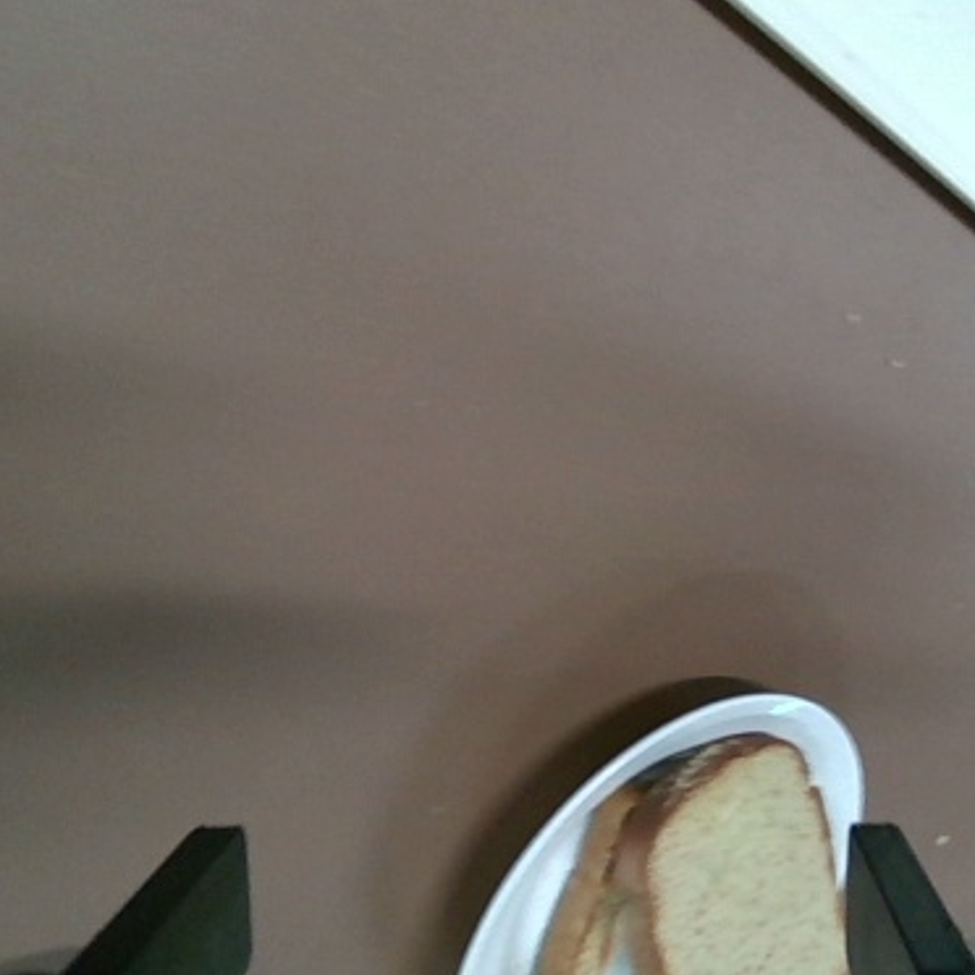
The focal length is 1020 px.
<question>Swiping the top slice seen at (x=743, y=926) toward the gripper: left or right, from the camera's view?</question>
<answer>Left.</answer>
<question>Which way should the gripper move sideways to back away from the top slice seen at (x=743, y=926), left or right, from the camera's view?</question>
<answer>Left.</answer>
